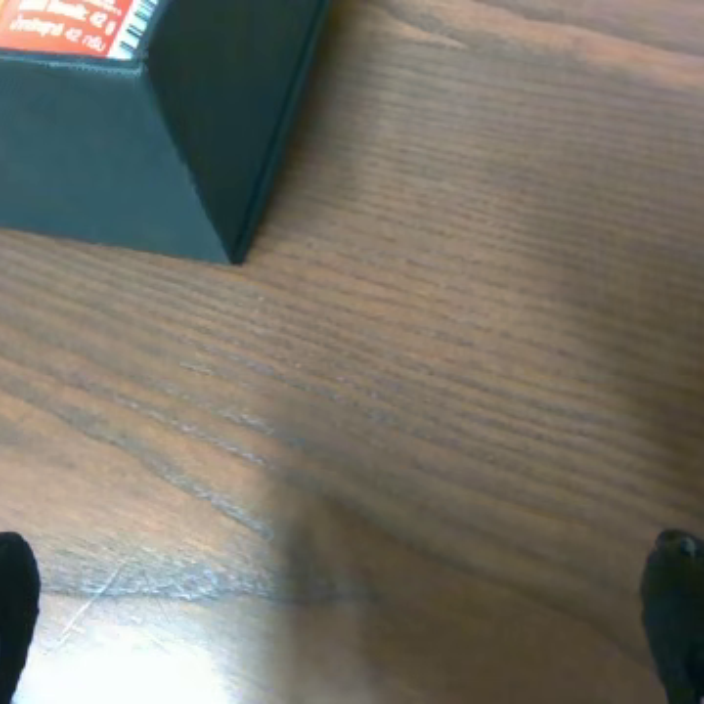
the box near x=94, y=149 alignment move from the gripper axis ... left 58 millimetres; up 52 millimetres
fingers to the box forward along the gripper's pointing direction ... 87 millimetres
